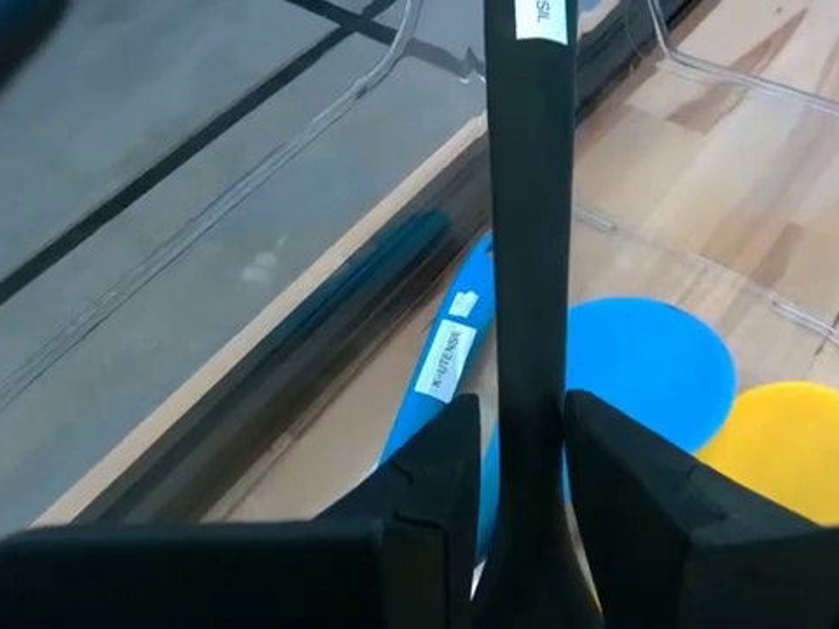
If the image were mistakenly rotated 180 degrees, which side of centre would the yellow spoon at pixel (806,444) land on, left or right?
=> left
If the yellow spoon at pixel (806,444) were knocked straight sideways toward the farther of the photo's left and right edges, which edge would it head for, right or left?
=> left
